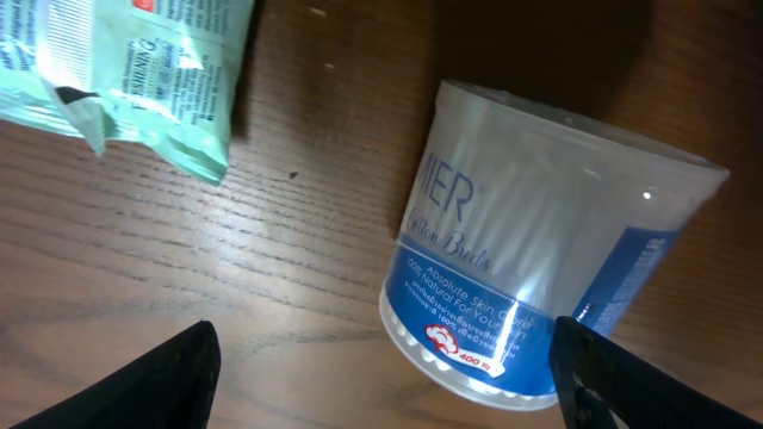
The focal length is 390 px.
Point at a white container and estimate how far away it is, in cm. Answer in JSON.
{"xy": [557, 198], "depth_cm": 10.7}
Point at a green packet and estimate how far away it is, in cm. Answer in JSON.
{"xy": [121, 67], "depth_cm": 11.3}
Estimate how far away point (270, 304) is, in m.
0.183
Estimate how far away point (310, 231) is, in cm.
17.0
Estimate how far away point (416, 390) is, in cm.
21.9
